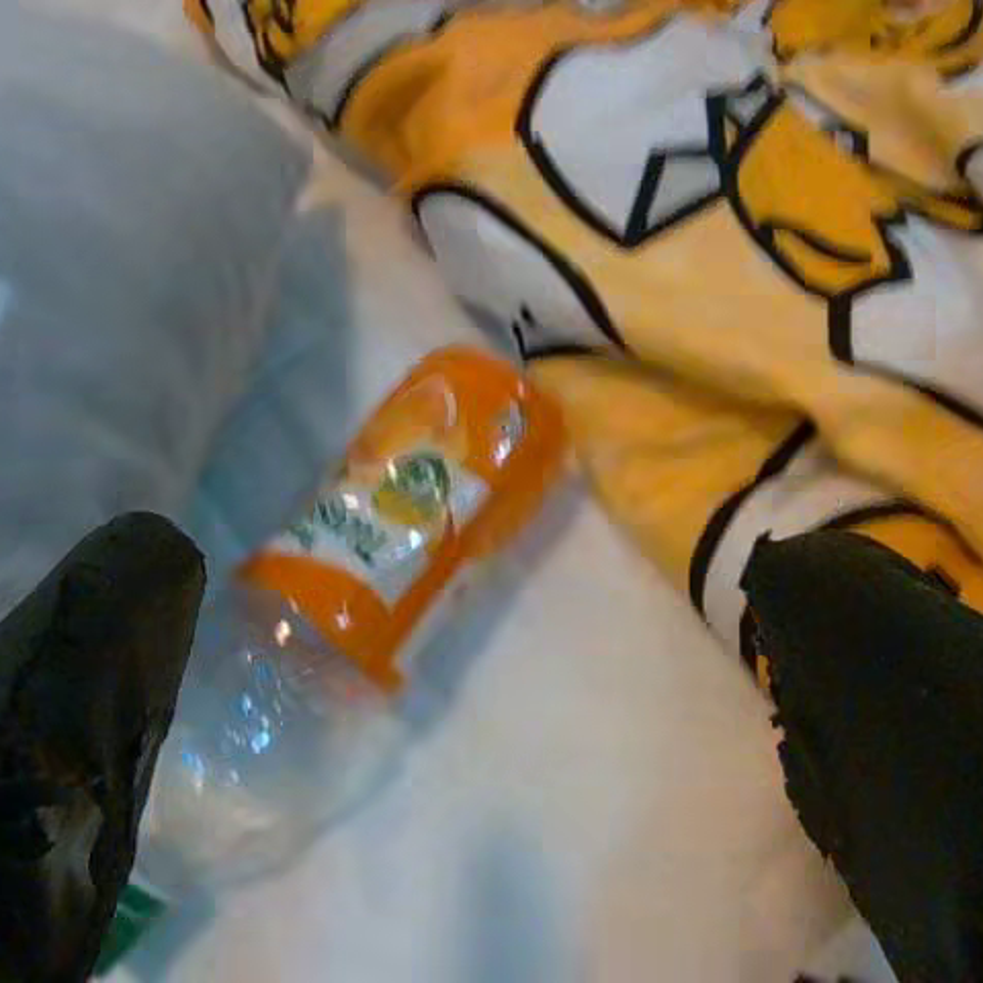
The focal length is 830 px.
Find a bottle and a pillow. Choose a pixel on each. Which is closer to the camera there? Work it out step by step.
Bottle: at (285, 728), depth ~ 22.6 cm
Pillow: at (27, 209), depth ~ 17.4 cm
Depths: 17.4 < 22.6
Answer: pillow
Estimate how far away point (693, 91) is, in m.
0.275
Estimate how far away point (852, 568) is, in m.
0.085
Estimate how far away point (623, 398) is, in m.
0.255
